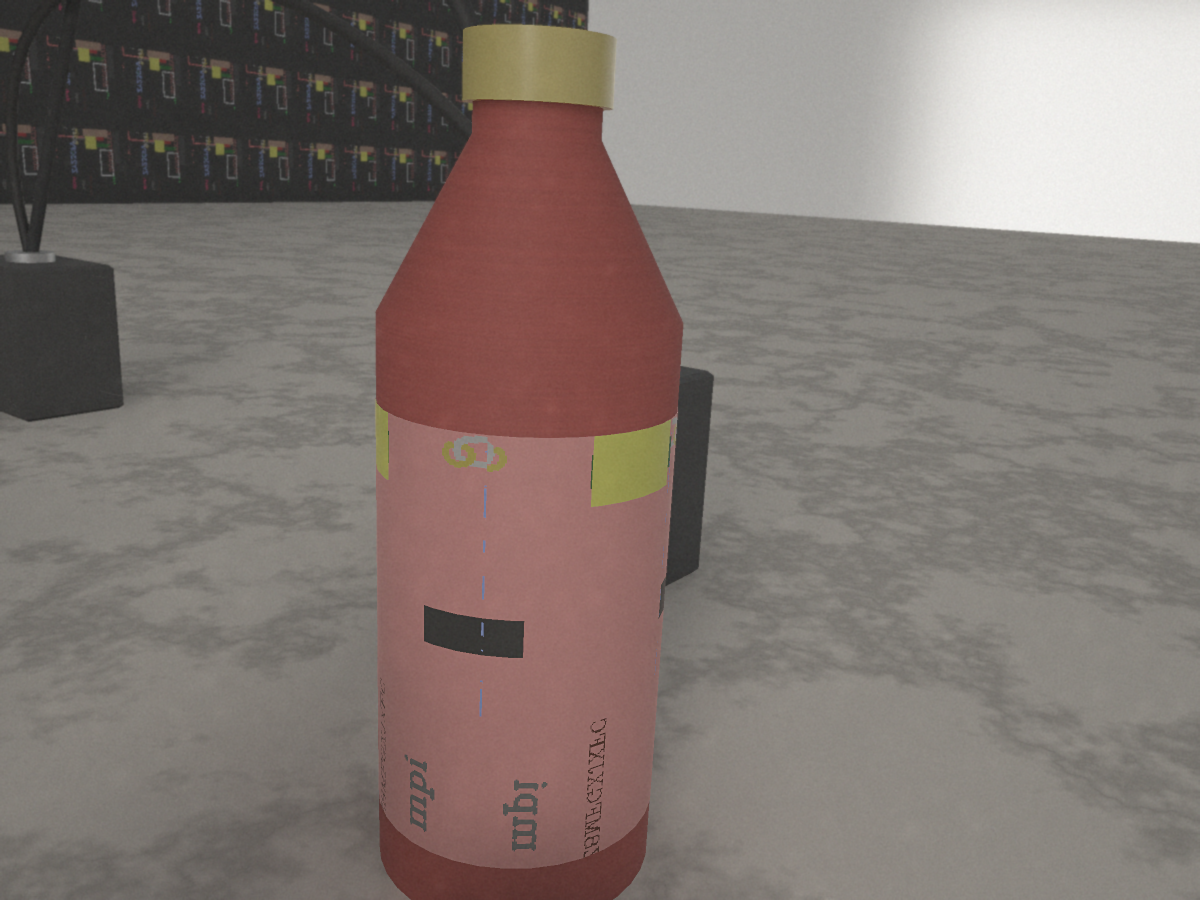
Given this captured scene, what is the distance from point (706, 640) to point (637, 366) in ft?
0.607

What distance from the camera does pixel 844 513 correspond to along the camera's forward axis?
502 mm

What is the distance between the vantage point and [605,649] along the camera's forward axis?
8.18 inches

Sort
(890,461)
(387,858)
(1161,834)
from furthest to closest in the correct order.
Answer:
(890,461) → (1161,834) → (387,858)

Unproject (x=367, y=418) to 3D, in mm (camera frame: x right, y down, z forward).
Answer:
(-144, -19, 636)

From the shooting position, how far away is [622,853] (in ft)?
0.747

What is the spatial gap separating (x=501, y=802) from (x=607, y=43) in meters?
0.151

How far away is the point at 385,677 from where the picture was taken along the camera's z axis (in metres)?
0.220

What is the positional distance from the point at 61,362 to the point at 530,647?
1.645ft

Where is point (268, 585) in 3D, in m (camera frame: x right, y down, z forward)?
(-0.124, 0.051, 0.385)

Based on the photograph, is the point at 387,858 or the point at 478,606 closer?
the point at 478,606

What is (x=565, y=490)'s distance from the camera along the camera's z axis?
0.194 meters

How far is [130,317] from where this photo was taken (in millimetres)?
960

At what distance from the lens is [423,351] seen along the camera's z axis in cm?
19.1

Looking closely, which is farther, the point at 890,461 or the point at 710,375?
the point at 890,461

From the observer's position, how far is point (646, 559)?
0.211 m

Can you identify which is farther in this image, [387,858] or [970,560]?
[970,560]

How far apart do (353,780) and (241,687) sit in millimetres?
63

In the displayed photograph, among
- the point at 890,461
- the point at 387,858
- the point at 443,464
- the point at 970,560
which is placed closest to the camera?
the point at 443,464

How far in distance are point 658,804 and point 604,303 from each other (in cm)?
14.0

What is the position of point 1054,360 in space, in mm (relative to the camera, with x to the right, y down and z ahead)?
(436, -86, 988)

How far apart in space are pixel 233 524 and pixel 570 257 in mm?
305

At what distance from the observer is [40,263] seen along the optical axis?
0.596 m
